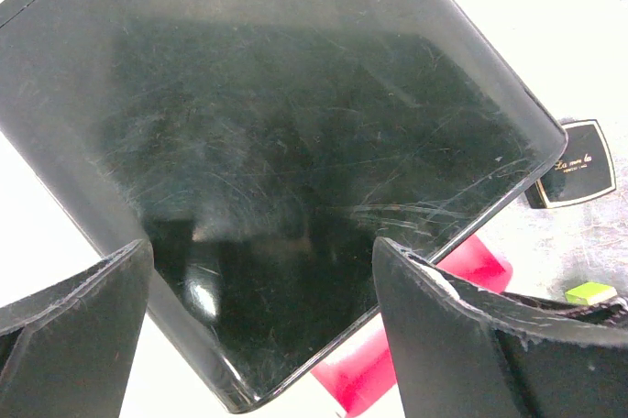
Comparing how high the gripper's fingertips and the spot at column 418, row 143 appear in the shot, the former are lower.
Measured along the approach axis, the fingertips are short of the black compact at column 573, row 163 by 5.7 inches.
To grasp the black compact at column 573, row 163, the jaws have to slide right.
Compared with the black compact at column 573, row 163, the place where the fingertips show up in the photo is lower.
